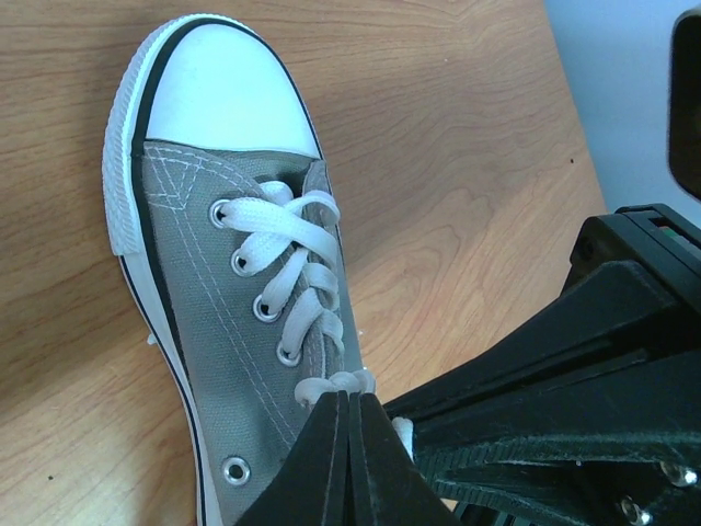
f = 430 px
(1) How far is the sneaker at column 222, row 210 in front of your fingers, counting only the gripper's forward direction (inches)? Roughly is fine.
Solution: 2 inches
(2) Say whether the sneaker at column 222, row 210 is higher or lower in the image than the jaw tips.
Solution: higher
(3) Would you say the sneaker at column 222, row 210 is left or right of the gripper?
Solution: left
